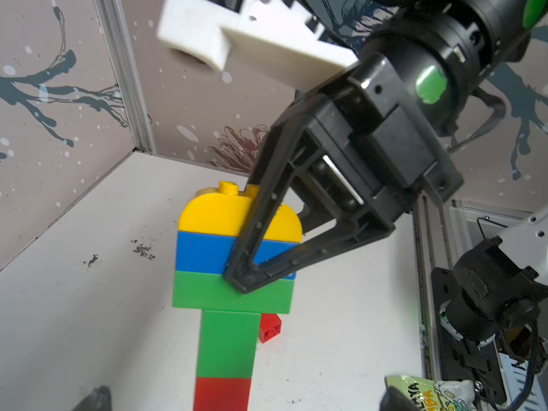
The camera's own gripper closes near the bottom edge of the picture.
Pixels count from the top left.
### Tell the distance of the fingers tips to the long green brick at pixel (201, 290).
I'd put it at 6.1 centimetres.

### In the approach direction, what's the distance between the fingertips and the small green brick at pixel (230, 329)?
About 5.5 centimetres.

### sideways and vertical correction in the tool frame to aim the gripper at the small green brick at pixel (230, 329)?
Go 0.7 centimetres to the left and 2.4 centimetres down.

